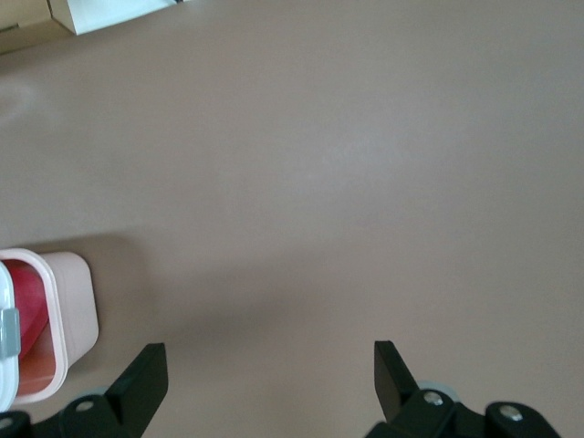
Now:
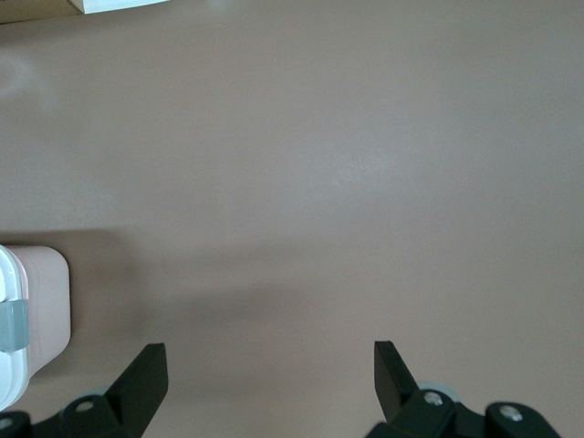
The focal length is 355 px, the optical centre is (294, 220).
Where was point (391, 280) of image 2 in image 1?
[389, 248]
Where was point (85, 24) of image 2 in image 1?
[78, 44]
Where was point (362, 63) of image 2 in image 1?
[338, 47]
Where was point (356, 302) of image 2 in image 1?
[358, 272]
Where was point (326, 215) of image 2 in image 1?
[320, 194]
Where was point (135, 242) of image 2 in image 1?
[147, 239]
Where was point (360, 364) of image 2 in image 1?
[369, 330]
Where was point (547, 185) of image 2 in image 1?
[528, 141]
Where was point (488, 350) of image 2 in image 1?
[489, 304]
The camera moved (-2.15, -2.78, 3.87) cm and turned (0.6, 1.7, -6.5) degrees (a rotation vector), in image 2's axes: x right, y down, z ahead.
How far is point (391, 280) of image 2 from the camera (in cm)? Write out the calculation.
Same point in image 1: (389, 248)
Lens distortion: small
Corrected for the turn = (389, 248) rotated by (-0.6, -1.7, 6.5) degrees = (374, 261)
Parallax in y = 261 - 280 = -19 px
Pixels from centre = 261 - 220 = 41 px
Depth = (focal length × move down - pixels from centre × move ahead) / parallax = (355 × (-2.78) - 41 × 3.87) / (-19) = (-986.9 - 158.67) / (-19) = -1145.57 / (-19) = 60.3 cm
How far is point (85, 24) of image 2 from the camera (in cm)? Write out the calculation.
Same point in image 1: (78, 44)
Lens distortion: small
Corrected for the turn = (78, 44) rotated by (-0.6, -1.7, 6.5) degrees = (86, 21)
Parallax in y = 21 - 24 = -3 px, too small to triangulate
Depth ≈ 59.3 cm
